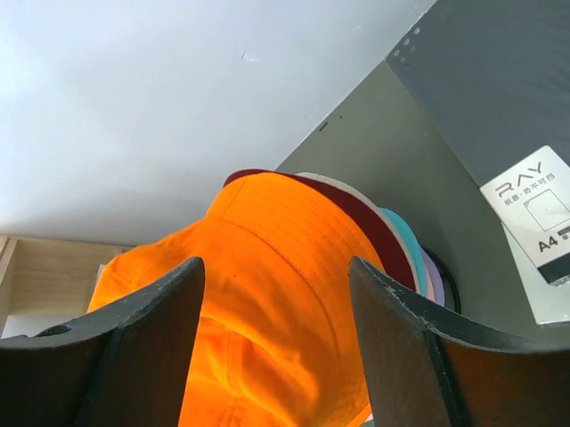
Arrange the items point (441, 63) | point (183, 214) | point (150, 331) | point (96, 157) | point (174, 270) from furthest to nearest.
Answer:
1. point (183, 214)
2. point (96, 157)
3. point (441, 63)
4. point (174, 270)
5. point (150, 331)

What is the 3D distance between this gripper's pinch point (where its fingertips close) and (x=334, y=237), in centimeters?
8.7

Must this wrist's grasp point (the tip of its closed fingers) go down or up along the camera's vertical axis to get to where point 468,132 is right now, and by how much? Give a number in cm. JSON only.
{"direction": "up", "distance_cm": 10.0}

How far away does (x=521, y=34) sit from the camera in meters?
0.309

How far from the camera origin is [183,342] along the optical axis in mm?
115

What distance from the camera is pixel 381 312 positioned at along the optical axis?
0.103 metres

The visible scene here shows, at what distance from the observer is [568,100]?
27.1 cm

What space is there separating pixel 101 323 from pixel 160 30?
43.0 cm

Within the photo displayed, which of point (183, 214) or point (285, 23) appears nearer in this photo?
point (285, 23)

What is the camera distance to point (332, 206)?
23.3cm

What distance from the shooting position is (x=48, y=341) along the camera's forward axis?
6.3 centimetres

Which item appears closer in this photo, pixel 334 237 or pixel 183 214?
pixel 334 237

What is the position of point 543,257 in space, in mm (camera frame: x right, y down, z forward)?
(194, 31, 259)

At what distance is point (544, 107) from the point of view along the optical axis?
0.282 meters

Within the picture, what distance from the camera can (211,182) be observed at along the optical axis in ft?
2.334

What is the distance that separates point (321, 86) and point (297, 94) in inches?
1.54

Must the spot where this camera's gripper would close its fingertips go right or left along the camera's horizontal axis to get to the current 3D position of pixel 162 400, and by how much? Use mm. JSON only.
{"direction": "left", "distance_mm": 30}

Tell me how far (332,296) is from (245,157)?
1.543ft

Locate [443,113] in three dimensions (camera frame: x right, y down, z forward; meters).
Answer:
(0.160, -0.104, 0.350)

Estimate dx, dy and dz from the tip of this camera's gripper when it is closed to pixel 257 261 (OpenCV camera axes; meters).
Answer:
(-0.013, 0.008, 0.073)

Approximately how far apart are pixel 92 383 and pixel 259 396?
161 millimetres

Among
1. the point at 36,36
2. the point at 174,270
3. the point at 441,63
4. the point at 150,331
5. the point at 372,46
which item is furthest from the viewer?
the point at 372,46

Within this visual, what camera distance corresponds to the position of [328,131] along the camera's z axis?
566 mm

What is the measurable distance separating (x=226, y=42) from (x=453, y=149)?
30.2 cm

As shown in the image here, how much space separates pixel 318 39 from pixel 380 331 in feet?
1.431

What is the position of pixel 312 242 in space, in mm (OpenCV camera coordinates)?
(18, 17, 227)

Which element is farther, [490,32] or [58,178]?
[58,178]
